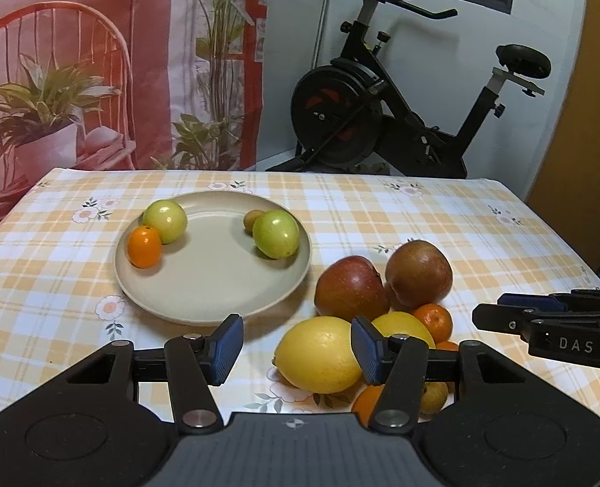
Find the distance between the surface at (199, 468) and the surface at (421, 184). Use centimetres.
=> Just about 55.3 centimetres.
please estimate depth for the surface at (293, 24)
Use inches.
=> Around 51.6 inches.
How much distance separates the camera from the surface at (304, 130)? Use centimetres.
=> The depth is 151.2 centimetres.
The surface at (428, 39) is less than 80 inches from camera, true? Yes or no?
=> yes
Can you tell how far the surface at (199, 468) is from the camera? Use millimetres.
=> 44 millimetres, roughly.
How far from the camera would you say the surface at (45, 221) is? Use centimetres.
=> I'd estimate 34.7 centimetres.
